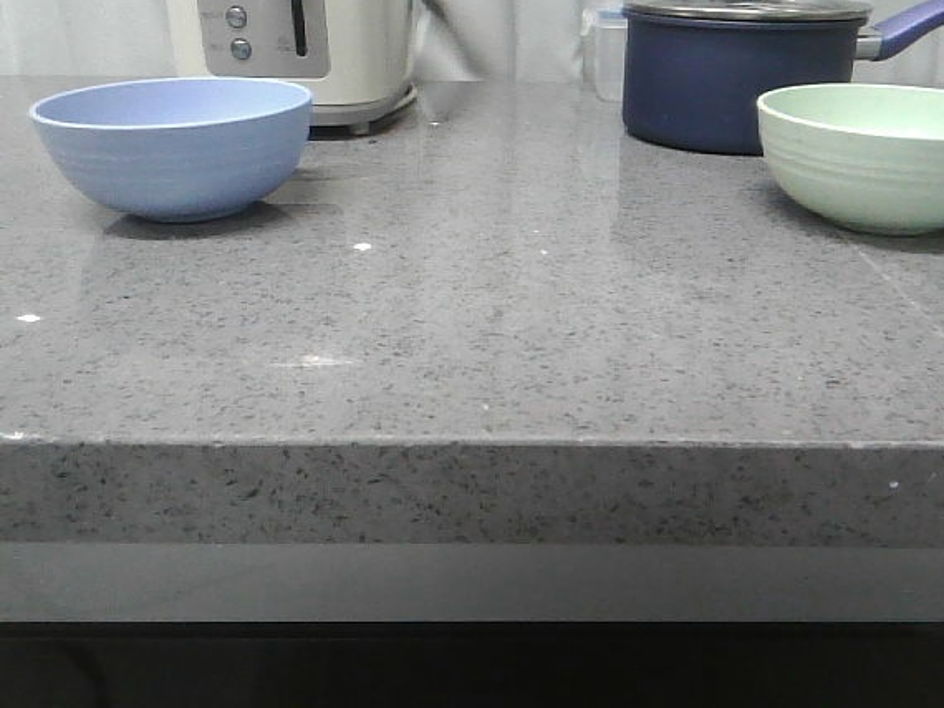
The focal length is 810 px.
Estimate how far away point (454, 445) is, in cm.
24.5
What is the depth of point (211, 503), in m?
0.253
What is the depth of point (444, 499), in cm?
25.2
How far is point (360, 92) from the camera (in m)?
0.575
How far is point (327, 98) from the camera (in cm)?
56.6
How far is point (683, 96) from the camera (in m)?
0.541
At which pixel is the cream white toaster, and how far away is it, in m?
(317, 2), 0.542 m
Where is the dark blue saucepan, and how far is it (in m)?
(701, 60), 0.528 m
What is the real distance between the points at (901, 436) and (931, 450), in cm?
1.0
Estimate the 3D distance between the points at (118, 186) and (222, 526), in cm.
20.1
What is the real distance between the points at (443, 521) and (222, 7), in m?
0.431
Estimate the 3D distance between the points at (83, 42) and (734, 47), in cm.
66.0
